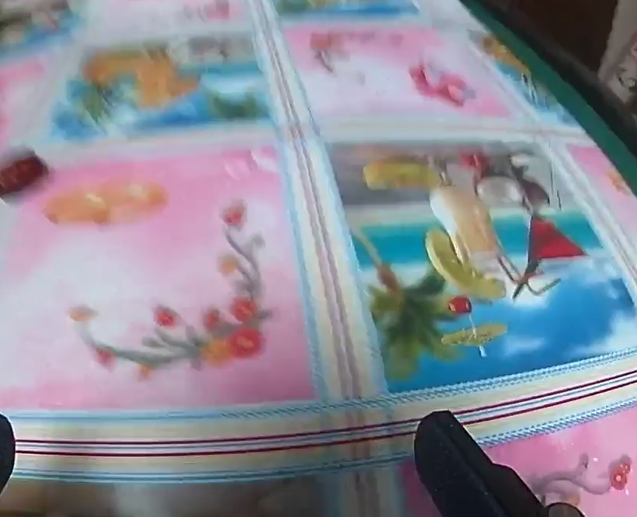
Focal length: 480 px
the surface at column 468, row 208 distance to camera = 8 in.
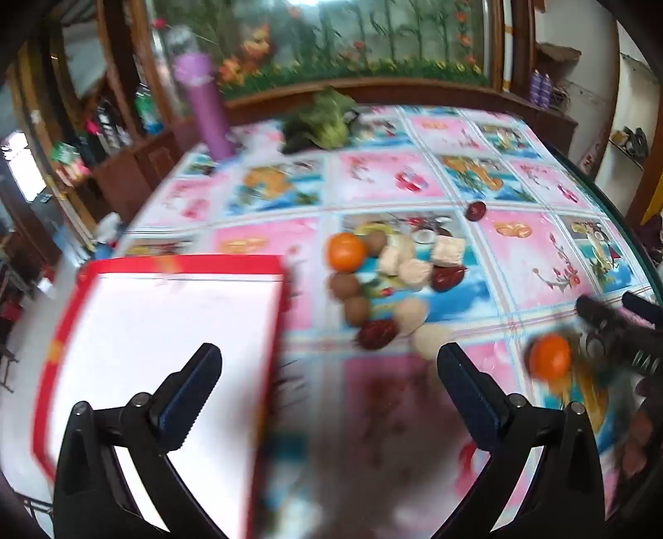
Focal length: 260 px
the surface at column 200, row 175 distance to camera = 15 in.
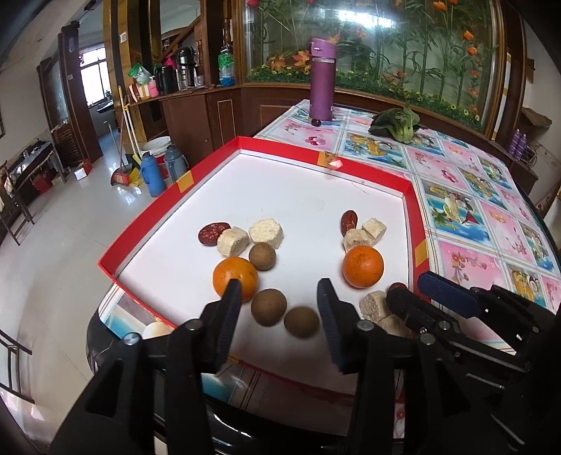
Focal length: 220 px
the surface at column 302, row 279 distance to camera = 7 in.
